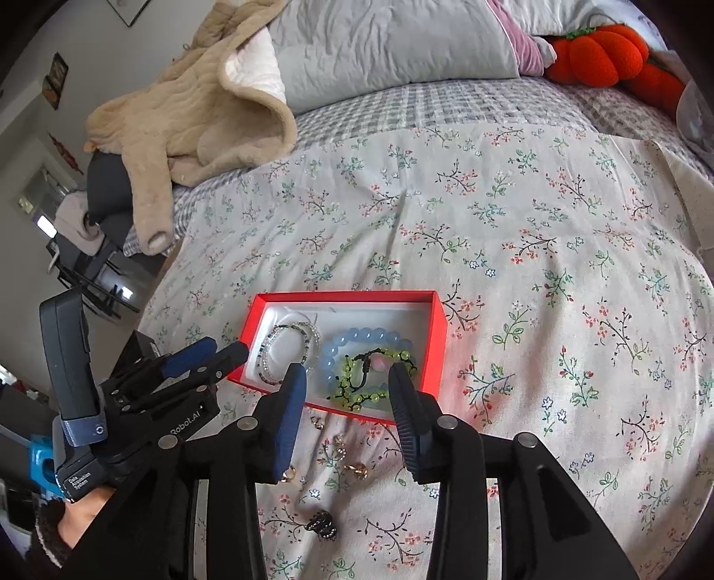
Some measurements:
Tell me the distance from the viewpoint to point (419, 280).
255 millimeters

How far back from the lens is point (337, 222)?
383 millimeters

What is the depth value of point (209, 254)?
480 millimeters

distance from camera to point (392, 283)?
266 millimeters

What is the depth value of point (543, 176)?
258 millimeters

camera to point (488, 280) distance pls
225 millimeters

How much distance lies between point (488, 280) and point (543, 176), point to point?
189 millimeters

